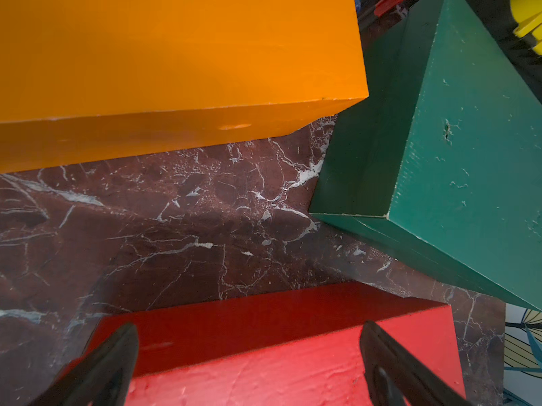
[request] Reading the photo left to right like a line of English text, do you come to the orange box at (57,82) after or before the photo's centre?
[reply] Before.
[request] Which image half, left or right, should the arm drop a lid in so it is on the other side from the green shoebox at (441,176)?
[reply] Left.
